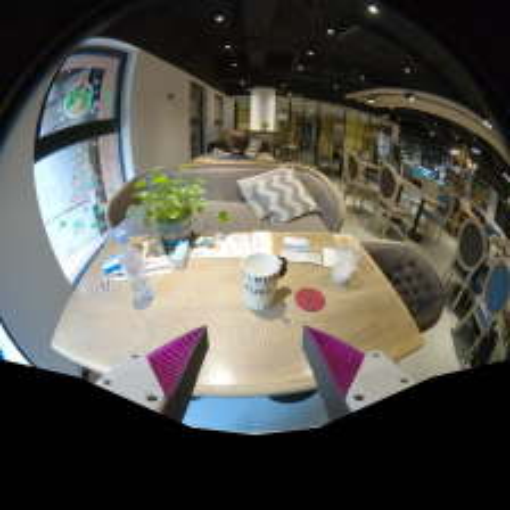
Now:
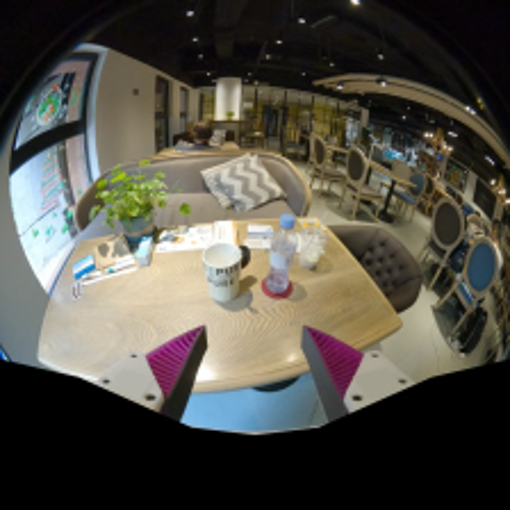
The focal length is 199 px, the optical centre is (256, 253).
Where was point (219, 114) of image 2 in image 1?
[254, 125]
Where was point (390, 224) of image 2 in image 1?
[418, 244]
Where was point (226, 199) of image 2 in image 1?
[261, 210]
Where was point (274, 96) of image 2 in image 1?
[307, 109]
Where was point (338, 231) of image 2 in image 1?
[369, 248]
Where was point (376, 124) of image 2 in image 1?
[406, 140]
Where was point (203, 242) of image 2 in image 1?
[240, 250]
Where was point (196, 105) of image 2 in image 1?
[231, 114]
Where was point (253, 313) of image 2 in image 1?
[286, 322]
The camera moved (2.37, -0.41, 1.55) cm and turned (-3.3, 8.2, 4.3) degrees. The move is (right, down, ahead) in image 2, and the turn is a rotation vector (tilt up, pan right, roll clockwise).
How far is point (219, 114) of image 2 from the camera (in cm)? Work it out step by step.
In image 1: (254, 125)
Lens distortion: too large to triangulate
Depth by eye ≈ 416.7 cm
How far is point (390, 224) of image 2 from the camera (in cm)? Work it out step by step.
In image 1: (418, 244)
Lens distortion: too large to triangulate
Depth by eye ≈ 266.4 cm
